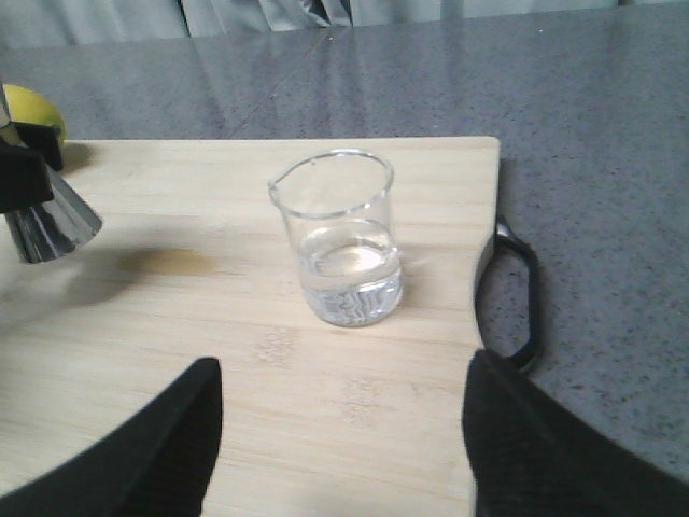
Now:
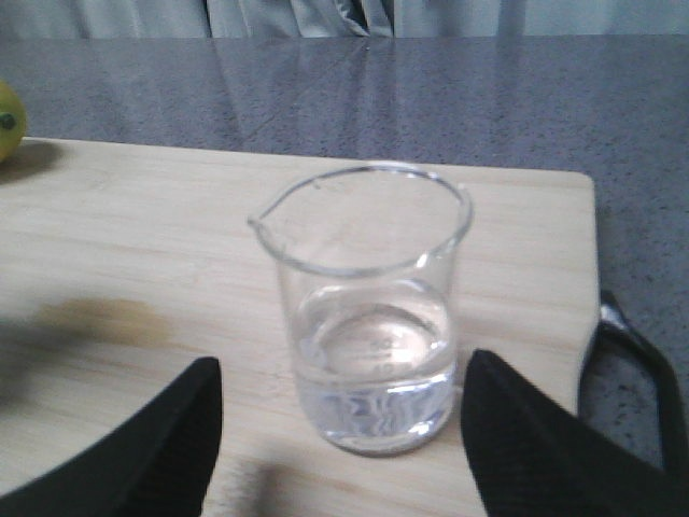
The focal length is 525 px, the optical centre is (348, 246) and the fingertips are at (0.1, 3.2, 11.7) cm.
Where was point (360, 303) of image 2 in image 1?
[337, 235]
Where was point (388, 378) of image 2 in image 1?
[358, 282]
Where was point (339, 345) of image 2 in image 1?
[328, 262]
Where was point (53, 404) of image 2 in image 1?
[147, 312]
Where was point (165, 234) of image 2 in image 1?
[193, 204]
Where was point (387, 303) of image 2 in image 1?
[352, 234]
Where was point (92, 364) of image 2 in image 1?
[167, 288]
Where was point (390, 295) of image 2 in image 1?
[353, 230]
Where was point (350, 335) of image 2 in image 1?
[333, 256]
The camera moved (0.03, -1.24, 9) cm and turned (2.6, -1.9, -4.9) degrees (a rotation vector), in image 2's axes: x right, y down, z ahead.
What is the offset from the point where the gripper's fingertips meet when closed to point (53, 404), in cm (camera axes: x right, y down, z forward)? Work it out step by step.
In image 1: (147, 312)
Lens distortion: small
Corrected for the turn = (147, 312) rotated by (-2.6, 1.9, 4.9) degrees = (160, 319)
Parallax in x = 160 − 53 = 107 px
Pixels from centre = 160 − 348 = -188 px
Depth = (focal length × move right − pixels from centre × move ahead) / parallax = (525 × 0.03 − (-188) × 9) / 107 = (15.75 − (-1692)) / 107 = 1707.75 / 107 = 16.0 cm
Right of the camera = (x − centre x) × depth / focal length = (53 − 348) × 16.0 / 525 = -9.0 cm
Down from the camera = (y − centre y) × depth / focal length = (404 − 246) × 16.0 / 525 = 4.8 cm
From the fingertips = (right, down, depth) − fingertips = (-9.0, 4.8, 16.0) − (0.1, 3.2, 11.7) = (-9.1, 1.6, 4.3) cm
Is that point where the fingertips would close? no
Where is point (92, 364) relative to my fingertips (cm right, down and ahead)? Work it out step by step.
In image 1: (167, 288)
Lens distortion: small
Corrected for the turn = (167, 288) rotated by (-2.6, 1.9, 4.9) degrees = (182, 297)
Parallax in x = 182 − 92 = 90 px
Pixels from centre = 182 − 348 = -166 px
Depth = (focal length × move right − pixels from centre × move ahead) / parallax = (525 × 0.03 − (-166) × 9) / 90 = (15.75 − (-1494)) / 90 = 1509.75 / 90 = 16.8 cm
Right of the camera = (x − centre x) × depth / focal length = (92 − 348) × 16.8 / 525 = -8.2 cm
Down from the camera = (y − centre y) × depth / focal length = (364 − 246) × 16.8 / 525 = 3.8 cm
From the fingertips = (right, down, depth) − fingertips = (-8.2, 3.8, 16.8) − (0.1, 3.2, 11.7) = (-8.3, 0.6, 5.1) cm
Is that point where the fingertips would close? no
